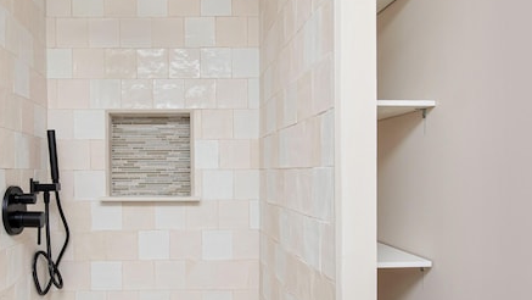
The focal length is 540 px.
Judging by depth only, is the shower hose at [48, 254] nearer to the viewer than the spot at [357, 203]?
no
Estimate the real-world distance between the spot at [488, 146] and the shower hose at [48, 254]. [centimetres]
129.1 centimetres or so.
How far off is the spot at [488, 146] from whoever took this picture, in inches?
It's roughly 42.7 inches from the lens.
